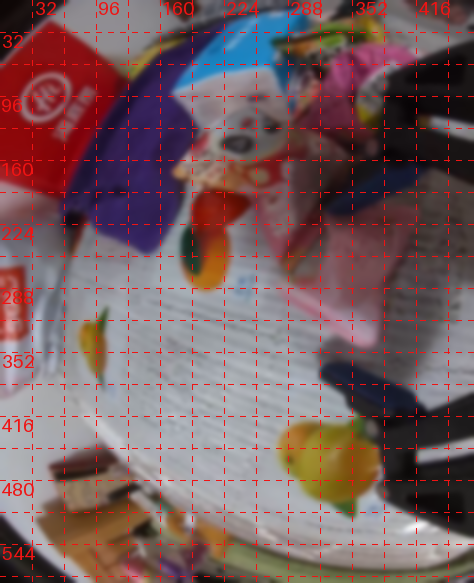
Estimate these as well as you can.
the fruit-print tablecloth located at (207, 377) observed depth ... 0.147 metres.
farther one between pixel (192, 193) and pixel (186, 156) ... Pixel (192, 193).
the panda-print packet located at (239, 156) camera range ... 0.099 metres.
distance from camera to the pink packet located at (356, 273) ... 0.098 metres.
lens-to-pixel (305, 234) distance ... 0.122 metres.
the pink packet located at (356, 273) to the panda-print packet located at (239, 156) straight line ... 0.076 metres.
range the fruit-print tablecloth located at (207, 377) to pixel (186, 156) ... 0.133 metres.
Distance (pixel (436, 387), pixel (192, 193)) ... 0.208 metres.
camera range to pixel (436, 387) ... 0.082 metres.
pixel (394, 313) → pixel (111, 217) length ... 0.204 metres.
